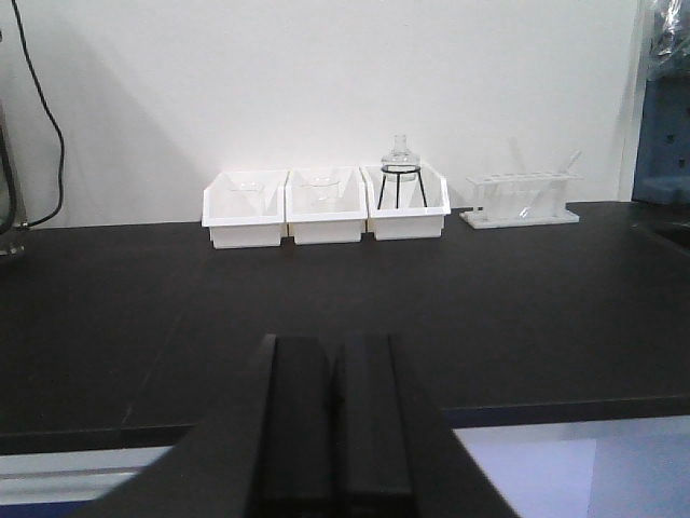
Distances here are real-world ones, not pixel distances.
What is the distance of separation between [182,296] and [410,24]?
0.702 m

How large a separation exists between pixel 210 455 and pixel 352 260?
2.763 ft

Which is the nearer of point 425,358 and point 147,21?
point 425,358

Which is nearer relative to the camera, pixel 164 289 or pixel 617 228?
pixel 164 289

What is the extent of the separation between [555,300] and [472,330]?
152 millimetres

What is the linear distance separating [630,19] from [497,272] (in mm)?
663

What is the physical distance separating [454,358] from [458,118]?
2.262 feet

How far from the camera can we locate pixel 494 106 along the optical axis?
1149 mm

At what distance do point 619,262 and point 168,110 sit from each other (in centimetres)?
89.9

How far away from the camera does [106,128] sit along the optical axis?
3.729 ft

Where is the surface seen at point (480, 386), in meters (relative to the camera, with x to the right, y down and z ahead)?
(0.151, 0.155, 0.552)

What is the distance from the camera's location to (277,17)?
3.519 feet

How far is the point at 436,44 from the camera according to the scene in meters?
1.101

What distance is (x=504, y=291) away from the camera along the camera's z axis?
2.521 ft

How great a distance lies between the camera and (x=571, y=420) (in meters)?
0.531

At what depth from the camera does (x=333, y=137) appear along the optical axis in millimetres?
1160

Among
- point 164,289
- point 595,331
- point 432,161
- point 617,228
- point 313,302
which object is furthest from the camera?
point 432,161

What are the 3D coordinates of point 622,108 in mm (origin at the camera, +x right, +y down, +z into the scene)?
(624, -275, 1162)

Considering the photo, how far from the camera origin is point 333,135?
3.798ft

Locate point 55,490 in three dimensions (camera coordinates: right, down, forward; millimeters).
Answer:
(-284, 260, 550)

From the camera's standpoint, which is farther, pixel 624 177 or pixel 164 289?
pixel 624 177

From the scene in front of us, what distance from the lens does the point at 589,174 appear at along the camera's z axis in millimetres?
1207

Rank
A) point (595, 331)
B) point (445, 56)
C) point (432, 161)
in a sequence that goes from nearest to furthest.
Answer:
1. point (595, 331)
2. point (445, 56)
3. point (432, 161)
